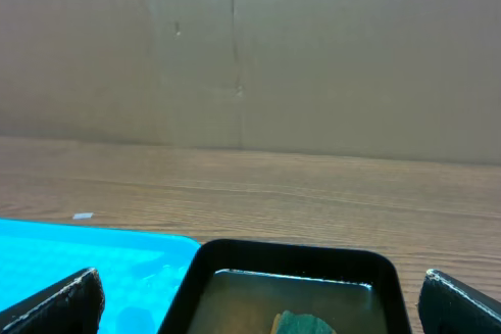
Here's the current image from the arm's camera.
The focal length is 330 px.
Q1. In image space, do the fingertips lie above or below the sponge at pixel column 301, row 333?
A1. Above

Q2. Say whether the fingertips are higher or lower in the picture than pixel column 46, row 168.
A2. Lower

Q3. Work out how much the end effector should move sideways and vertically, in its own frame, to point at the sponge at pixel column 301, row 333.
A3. Right 3.2 centimeters, then down 15.2 centimeters

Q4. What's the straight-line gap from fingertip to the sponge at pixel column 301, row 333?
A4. Roughly 18.8 centimeters

